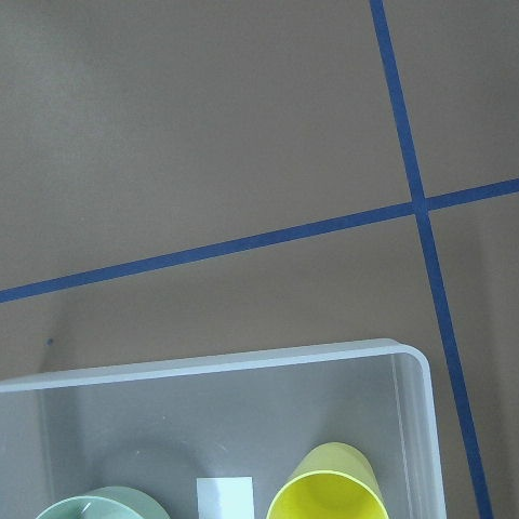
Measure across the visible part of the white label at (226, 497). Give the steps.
Real span ≈ 4.5 cm
Edge pixels: (197, 497), (253, 497)
Span in the image = 253 - 197 = 56 px
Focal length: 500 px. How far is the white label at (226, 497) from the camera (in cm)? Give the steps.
Distance = focal length * real span / span in the image = 500 * 4.5 / 56 = 40.2 cm
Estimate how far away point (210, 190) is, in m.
0.40
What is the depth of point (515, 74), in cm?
37.7
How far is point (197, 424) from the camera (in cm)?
39.8
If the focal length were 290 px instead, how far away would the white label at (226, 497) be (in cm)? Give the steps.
Distance = focal length * real span / span in the image = 290 * 4.5 / 56 = 23.3 cm
